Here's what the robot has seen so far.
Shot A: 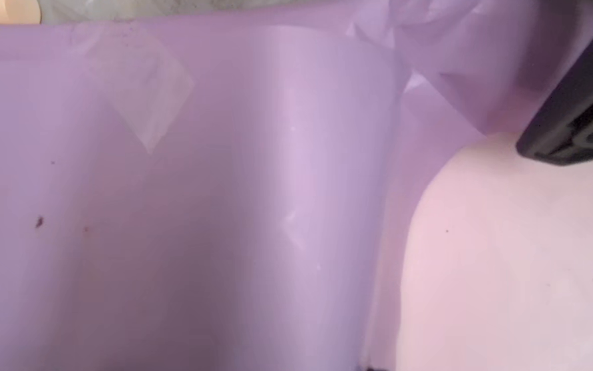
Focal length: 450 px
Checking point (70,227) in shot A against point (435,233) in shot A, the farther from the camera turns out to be point (435,233) in shot A.
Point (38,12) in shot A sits 21.9 centimeters from the camera.
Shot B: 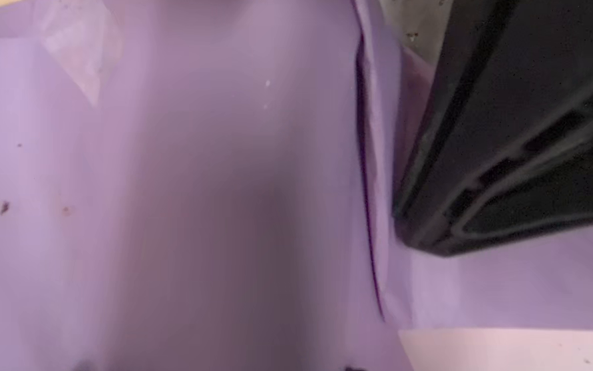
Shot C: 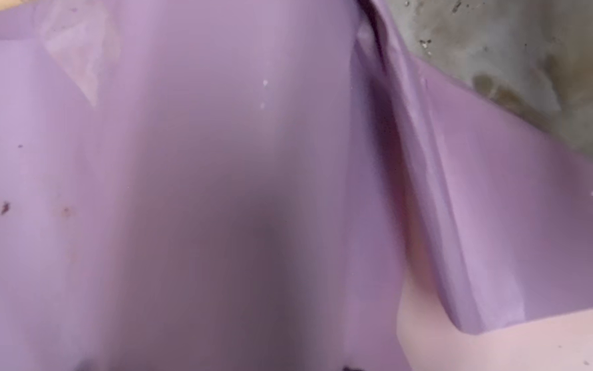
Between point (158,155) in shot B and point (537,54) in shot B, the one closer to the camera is point (537,54) in shot B.
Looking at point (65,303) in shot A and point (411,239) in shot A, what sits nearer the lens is point (65,303) in shot A.
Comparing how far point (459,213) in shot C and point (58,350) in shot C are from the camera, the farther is point (459,213) in shot C.
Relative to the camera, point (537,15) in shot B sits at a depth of 7.2 centimeters.
